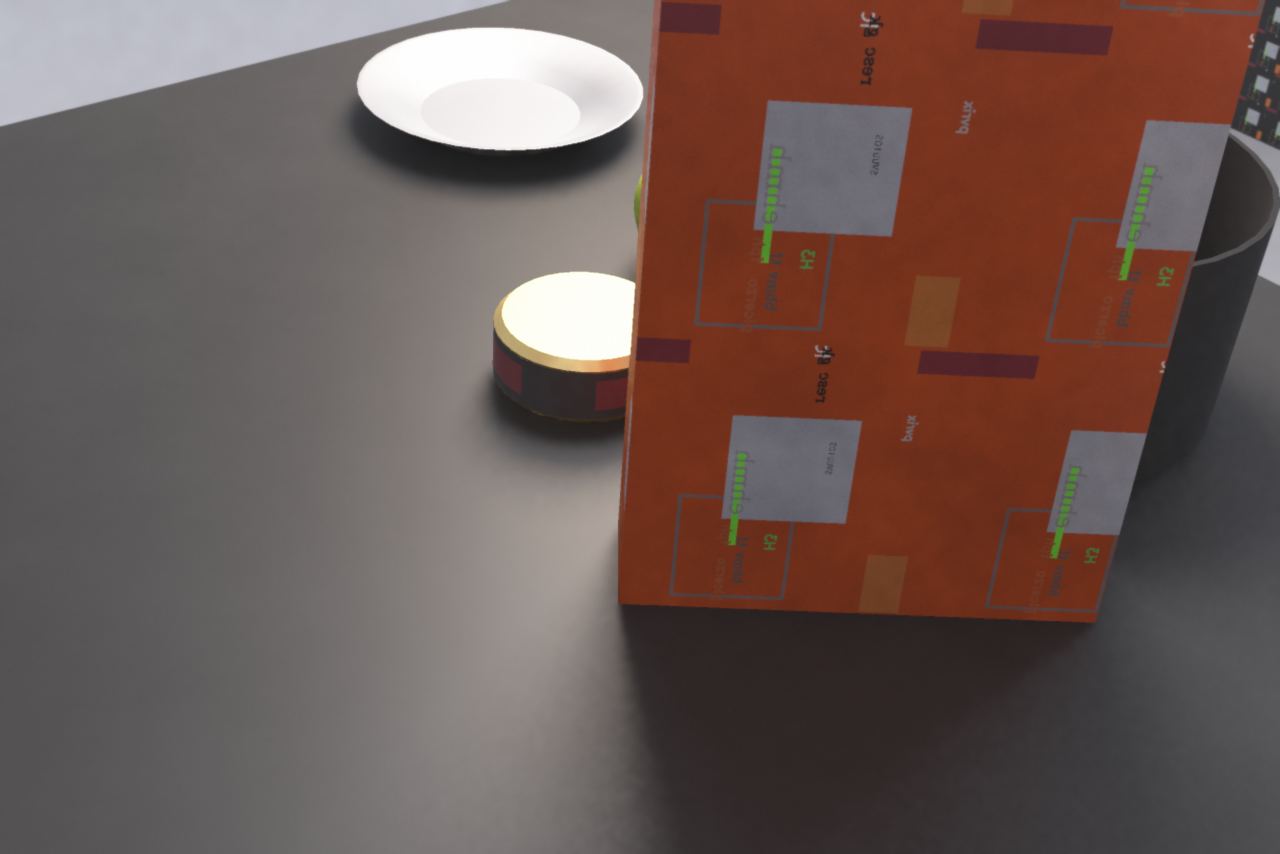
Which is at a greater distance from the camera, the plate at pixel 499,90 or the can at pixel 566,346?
the plate
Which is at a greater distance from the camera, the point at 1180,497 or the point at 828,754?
the point at 1180,497
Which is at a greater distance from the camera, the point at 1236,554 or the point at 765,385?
the point at 1236,554
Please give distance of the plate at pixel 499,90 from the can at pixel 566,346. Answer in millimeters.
about 339mm
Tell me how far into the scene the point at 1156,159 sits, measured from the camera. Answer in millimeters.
about 621mm
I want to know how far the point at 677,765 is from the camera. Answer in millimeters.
about 664mm
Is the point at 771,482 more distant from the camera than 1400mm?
no
